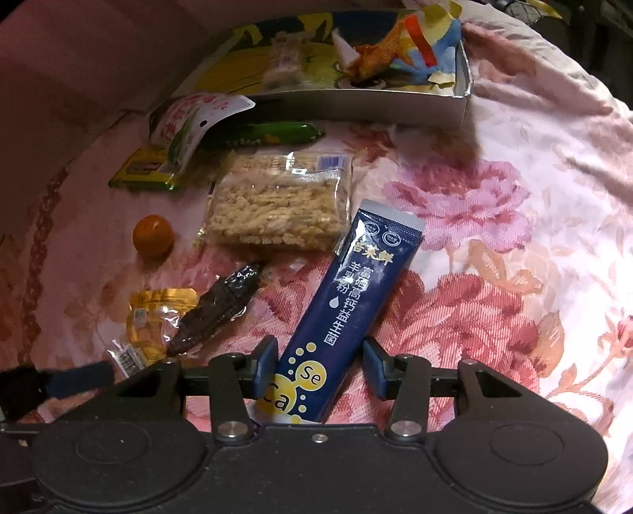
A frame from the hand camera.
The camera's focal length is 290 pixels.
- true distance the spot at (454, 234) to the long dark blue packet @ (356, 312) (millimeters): 95
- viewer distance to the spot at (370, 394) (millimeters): 137
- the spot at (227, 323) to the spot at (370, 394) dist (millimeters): 94
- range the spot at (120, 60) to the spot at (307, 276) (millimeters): 493
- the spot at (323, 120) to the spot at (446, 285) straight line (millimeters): 175
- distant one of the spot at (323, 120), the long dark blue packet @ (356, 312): spot at (323, 120)
